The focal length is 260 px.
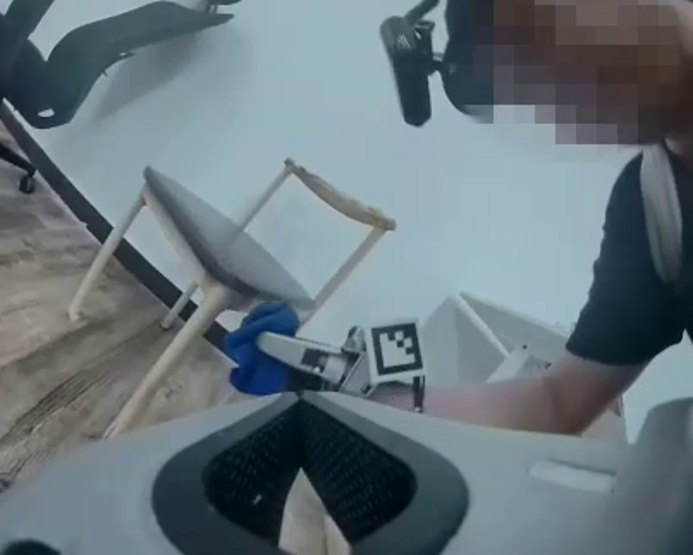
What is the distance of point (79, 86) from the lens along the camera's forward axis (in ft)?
1.18

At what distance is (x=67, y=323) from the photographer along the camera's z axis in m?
0.39

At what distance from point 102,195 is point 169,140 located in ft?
1.14

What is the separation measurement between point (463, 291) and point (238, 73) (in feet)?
3.94

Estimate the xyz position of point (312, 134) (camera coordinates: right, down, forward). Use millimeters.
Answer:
(-105, -502, 834)

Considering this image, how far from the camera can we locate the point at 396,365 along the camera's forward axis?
0.27 m

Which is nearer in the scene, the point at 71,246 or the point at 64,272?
the point at 64,272

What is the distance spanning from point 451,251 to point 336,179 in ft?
1.69

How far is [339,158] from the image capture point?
0.87m

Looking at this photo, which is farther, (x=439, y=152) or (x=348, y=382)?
(x=439, y=152)

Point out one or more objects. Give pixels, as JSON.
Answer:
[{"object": "chair", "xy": [233, 248]}]

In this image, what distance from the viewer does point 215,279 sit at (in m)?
0.30

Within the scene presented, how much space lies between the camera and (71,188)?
636mm

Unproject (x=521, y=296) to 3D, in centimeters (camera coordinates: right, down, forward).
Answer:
(78.6, 8.5, 109.9)

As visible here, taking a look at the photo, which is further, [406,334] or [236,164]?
[236,164]

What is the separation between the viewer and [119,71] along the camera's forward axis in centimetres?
61.1

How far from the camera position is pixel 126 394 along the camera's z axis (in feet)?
1.36

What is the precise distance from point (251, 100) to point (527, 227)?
1.22 m
